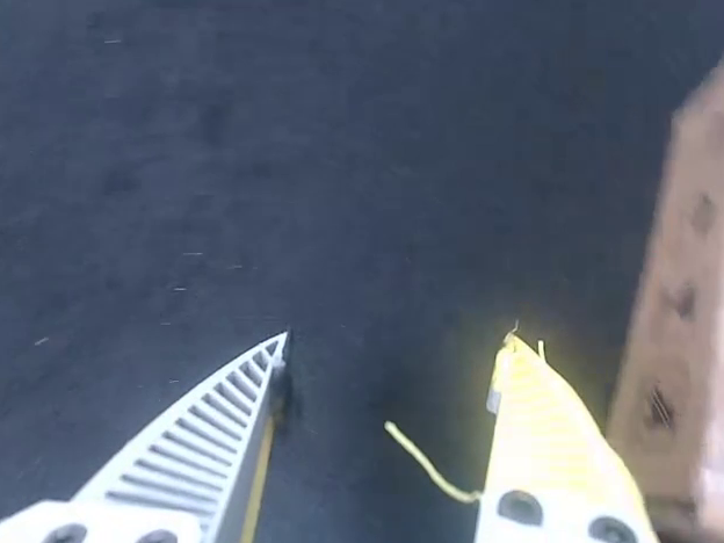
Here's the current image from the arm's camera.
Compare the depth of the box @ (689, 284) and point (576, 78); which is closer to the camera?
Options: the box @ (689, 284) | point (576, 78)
the box @ (689, 284)
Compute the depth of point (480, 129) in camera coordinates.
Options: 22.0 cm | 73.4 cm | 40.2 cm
22.0 cm
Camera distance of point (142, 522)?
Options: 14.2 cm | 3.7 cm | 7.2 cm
7.2 cm
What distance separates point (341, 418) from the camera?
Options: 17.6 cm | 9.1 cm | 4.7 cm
17.6 cm
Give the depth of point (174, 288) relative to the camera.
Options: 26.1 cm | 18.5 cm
18.5 cm
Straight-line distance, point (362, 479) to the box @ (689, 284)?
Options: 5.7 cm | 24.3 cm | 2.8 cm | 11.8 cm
11.8 cm
